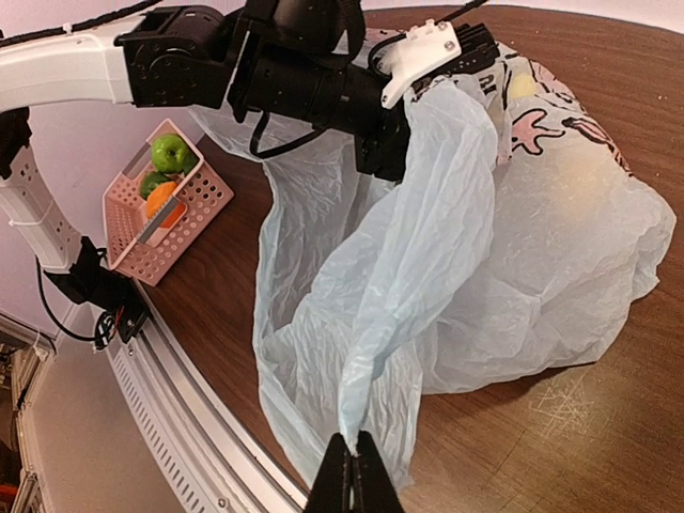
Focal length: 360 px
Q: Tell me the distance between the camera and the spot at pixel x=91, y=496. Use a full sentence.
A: In camera coordinates, the spot at pixel x=91, y=496 has a depth of 361 millimetres.
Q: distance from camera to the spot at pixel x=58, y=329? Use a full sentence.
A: From where the picture was taken, the spot at pixel x=58, y=329 is about 625 millimetres away.
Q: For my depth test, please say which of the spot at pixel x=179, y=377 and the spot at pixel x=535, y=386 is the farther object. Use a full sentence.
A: Out of the spot at pixel x=179, y=377 and the spot at pixel x=535, y=386, the one further from the camera is the spot at pixel x=179, y=377.
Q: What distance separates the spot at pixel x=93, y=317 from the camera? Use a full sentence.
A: The distance from the camera to the spot at pixel x=93, y=317 is 569 millimetres.
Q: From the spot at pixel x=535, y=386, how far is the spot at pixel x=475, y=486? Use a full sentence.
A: From the spot at pixel x=535, y=386 to the spot at pixel x=475, y=486 it is 87 millimetres.
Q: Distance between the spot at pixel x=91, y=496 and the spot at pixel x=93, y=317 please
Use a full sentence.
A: The distance from the spot at pixel x=91, y=496 to the spot at pixel x=93, y=317 is 334 millimetres.
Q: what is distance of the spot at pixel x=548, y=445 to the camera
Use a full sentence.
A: The distance from the camera to the spot at pixel x=548, y=445 is 206 millimetres.
